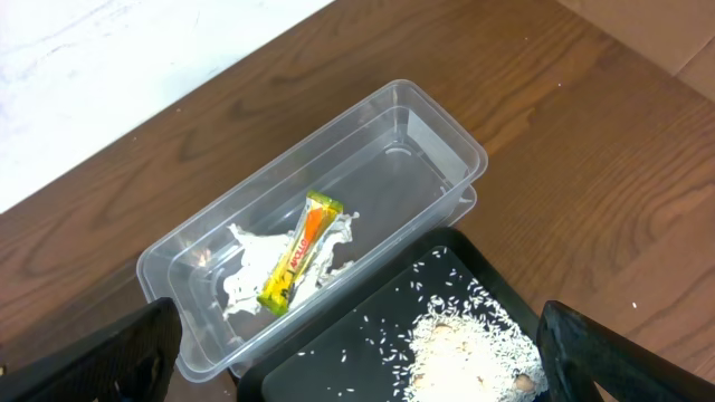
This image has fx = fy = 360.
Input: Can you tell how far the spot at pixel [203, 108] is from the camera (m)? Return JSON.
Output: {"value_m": 0.522}
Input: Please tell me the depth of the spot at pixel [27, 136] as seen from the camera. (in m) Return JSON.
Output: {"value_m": 0.443}
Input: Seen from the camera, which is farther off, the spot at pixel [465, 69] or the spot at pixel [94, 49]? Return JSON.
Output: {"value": "spot at pixel [465, 69]"}
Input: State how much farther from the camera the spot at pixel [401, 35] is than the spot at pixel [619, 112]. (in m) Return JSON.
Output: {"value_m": 0.087}
